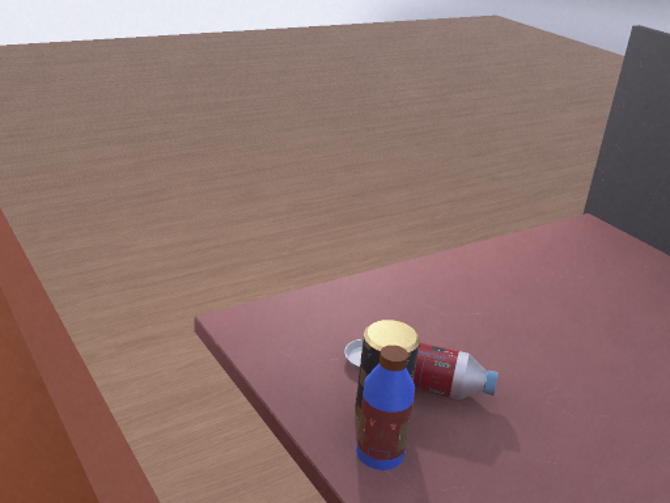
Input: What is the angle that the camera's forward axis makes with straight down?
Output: 61°
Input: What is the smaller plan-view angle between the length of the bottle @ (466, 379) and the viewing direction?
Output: 77°
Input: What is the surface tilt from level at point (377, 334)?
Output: 1°
